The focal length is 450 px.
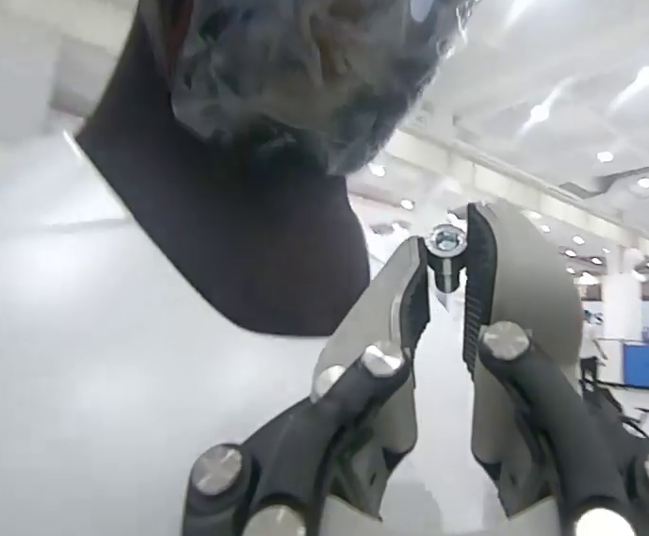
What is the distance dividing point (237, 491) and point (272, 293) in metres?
0.127

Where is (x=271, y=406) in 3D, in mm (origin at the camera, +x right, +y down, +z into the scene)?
(-17, 50, 175)

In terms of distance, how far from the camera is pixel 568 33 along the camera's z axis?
137.48 inches

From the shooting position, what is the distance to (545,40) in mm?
3647

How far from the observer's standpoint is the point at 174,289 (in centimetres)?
18.6

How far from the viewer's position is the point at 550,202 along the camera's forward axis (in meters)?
5.762

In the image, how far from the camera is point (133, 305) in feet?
0.613

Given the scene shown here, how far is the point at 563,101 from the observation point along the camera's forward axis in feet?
14.019

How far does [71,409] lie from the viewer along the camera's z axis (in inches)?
6.44

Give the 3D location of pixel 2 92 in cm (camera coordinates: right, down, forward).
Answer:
(-266.1, -145.9, 417.6)

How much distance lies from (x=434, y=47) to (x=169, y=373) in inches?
7.11

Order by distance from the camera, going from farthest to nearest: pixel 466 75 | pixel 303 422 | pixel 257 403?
1. pixel 466 75
2. pixel 257 403
3. pixel 303 422

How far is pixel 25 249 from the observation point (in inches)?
7.26

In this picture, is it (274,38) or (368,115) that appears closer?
(274,38)

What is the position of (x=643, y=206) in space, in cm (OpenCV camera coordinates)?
(439.9, -83.1, 536.6)

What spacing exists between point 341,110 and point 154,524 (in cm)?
17.0

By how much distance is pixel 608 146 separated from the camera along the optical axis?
473.1 centimetres

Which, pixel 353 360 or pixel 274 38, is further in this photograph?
pixel 274 38

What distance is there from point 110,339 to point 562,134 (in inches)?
223.69

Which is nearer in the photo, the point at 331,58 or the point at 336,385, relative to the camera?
the point at 336,385

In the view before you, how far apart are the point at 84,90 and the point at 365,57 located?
16.447 ft

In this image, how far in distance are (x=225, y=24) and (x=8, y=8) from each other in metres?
4.846

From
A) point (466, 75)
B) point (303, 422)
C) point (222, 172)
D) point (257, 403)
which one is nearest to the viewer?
point (303, 422)
